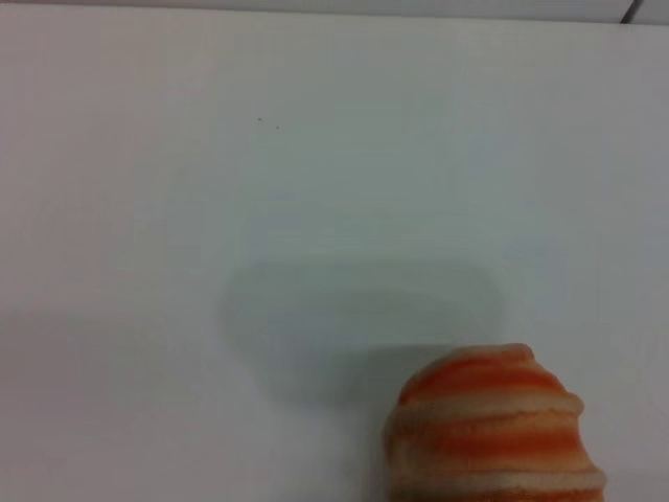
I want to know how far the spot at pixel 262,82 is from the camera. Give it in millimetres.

~306mm

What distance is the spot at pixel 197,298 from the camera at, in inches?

~9.8in

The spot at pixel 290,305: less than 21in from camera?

yes

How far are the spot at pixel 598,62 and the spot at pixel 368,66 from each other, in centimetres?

~11.6cm

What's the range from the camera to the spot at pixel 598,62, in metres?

~0.322m

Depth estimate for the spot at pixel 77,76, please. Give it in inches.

~11.8in

